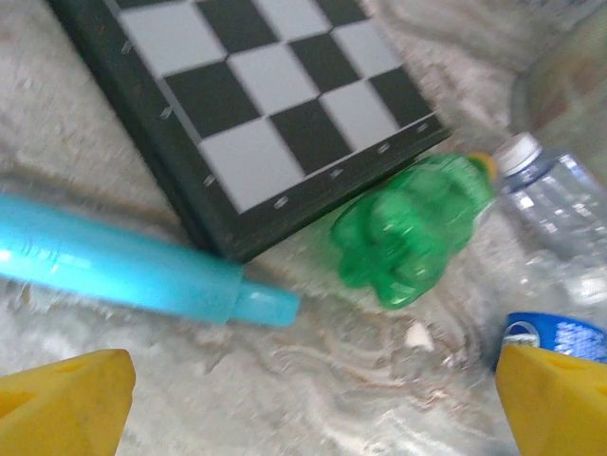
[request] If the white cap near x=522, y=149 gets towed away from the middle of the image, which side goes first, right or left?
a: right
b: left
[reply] a
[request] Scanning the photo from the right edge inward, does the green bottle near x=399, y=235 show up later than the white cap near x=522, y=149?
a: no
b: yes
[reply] b
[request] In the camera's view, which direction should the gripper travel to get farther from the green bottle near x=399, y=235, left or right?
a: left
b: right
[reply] a
